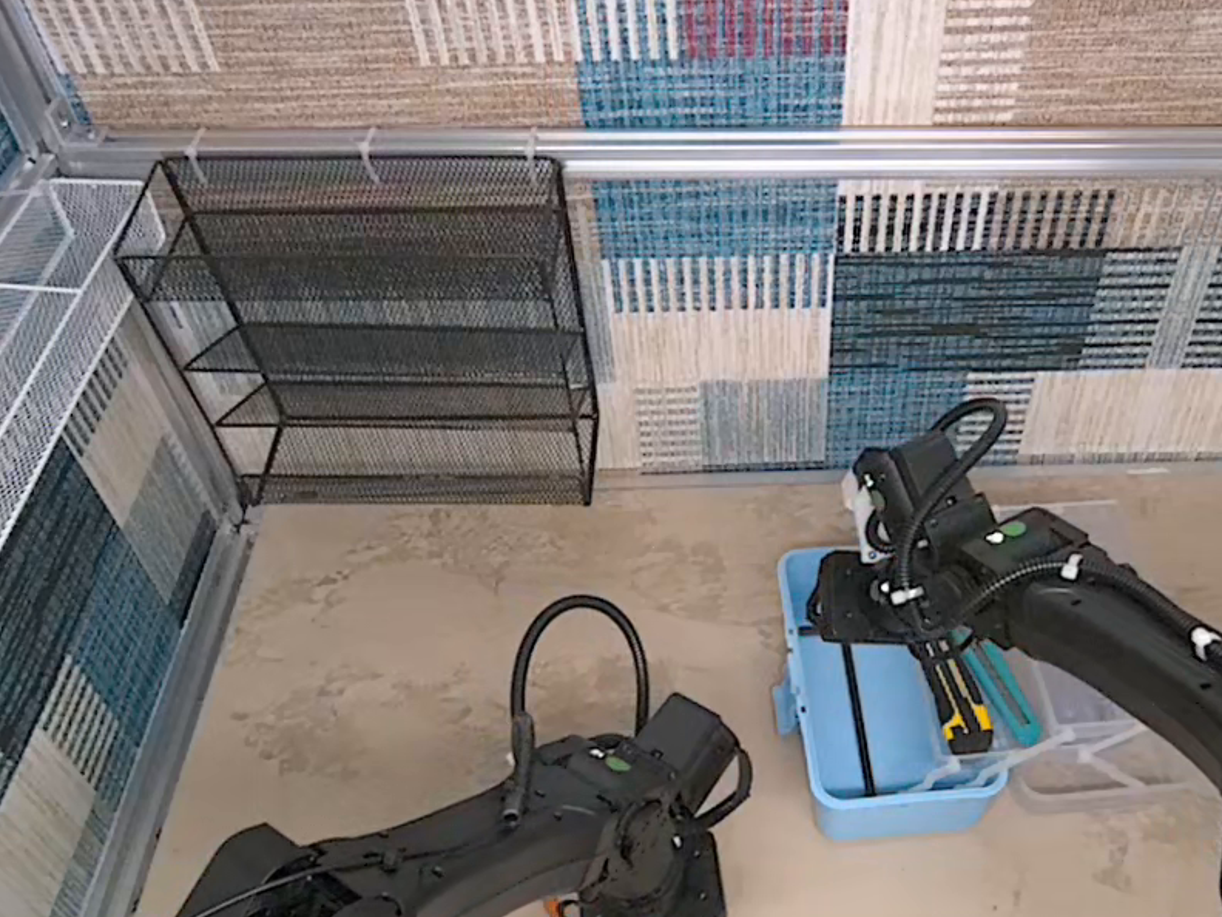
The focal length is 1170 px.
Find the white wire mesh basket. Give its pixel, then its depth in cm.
(50, 297), 89.9 cm
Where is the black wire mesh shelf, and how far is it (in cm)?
(338, 329), 112.5 cm
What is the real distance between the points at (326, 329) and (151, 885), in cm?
52.7
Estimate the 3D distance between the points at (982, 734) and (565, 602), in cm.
34.6
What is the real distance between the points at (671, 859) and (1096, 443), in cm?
72.9
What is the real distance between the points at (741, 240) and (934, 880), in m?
0.586
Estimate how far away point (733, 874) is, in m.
0.952
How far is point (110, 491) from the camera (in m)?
1.051
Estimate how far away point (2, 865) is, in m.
0.888
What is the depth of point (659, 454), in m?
1.251
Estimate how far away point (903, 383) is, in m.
1.196
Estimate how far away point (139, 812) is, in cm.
104.4
